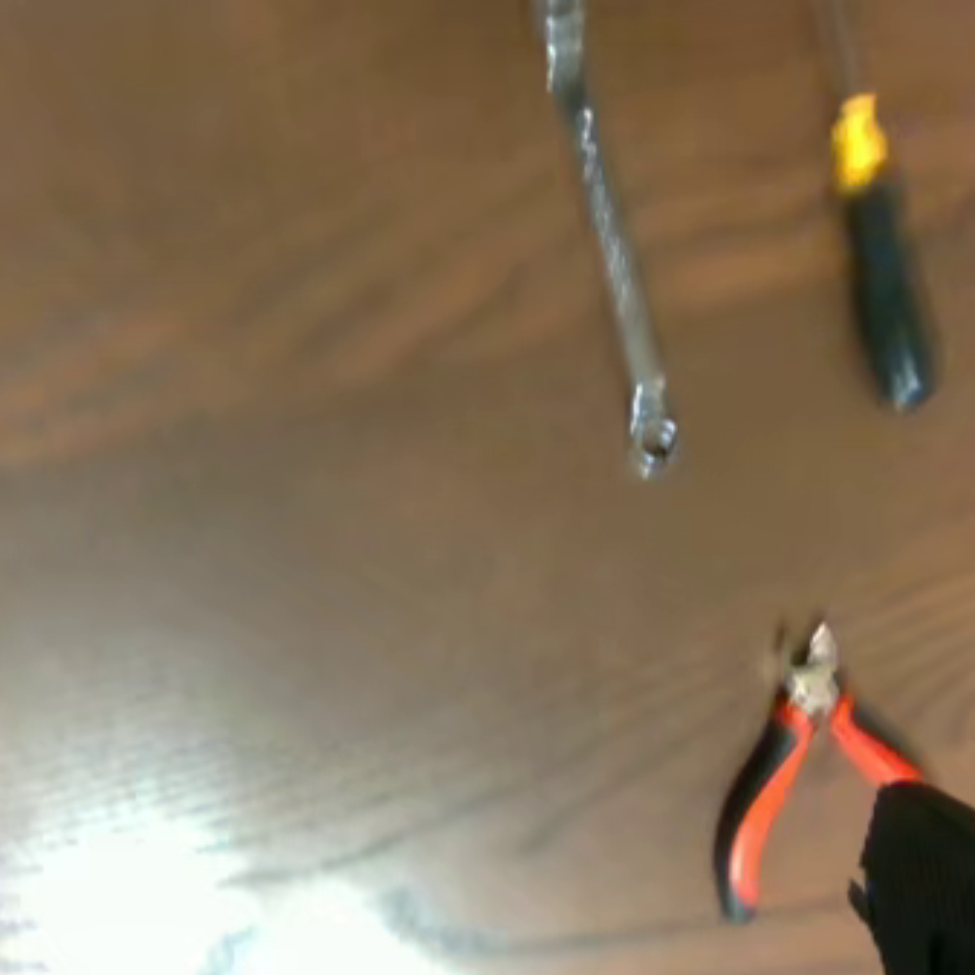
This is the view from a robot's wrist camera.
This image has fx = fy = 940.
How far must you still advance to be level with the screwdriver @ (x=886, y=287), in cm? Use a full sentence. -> Along the tool axis, the screwdriver @ (x=886, y=287) sits beyond the tool tip by 24 cm.
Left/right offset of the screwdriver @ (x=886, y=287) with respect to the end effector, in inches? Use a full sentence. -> For the fingers to line up with the screwdriver @ (x=886, y=287), the hand should shift 6 in to the right.
